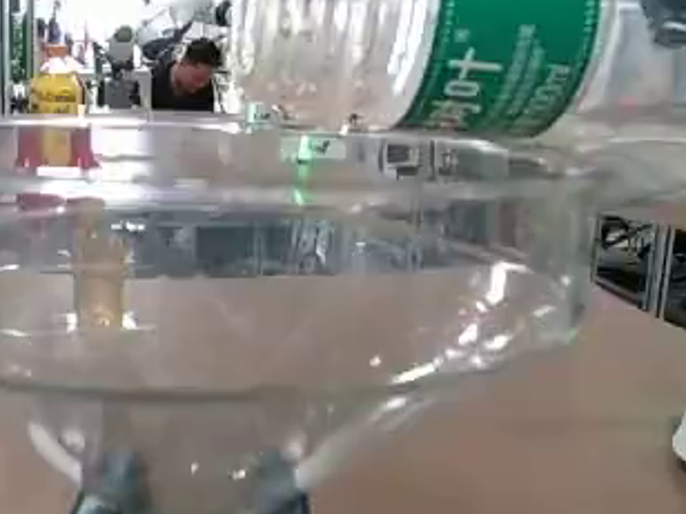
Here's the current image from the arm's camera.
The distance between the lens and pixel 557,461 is 86 cm.
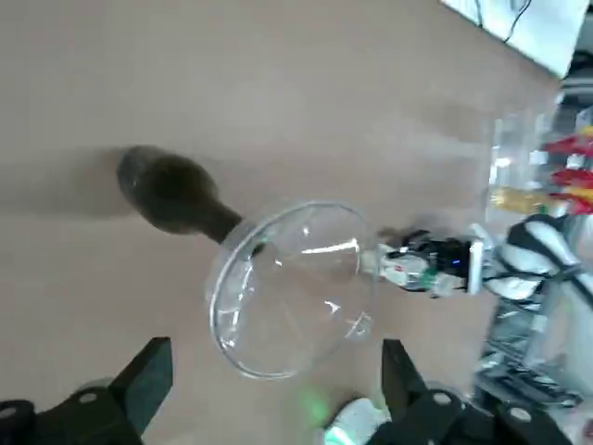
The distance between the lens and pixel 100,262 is 49 cm.
